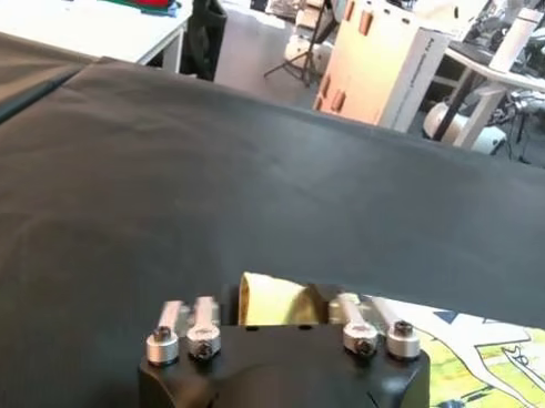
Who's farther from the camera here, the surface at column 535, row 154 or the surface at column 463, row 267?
The surface at column 535, row 154
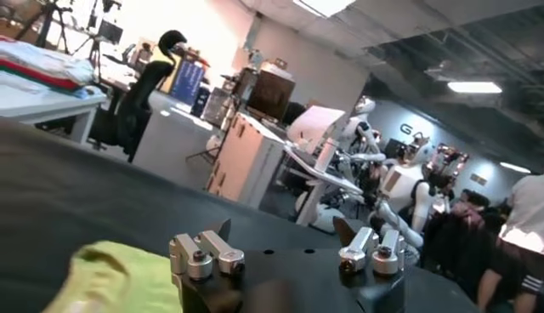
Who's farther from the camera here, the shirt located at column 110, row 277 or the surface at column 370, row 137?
The surface at column 370, row 137
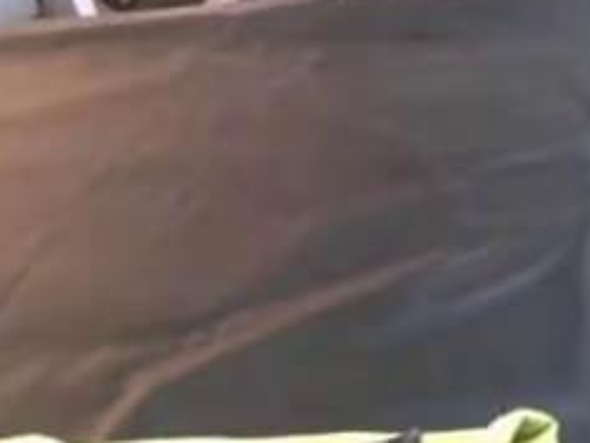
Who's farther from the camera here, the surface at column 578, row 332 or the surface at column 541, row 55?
The surface at column 541, row 55
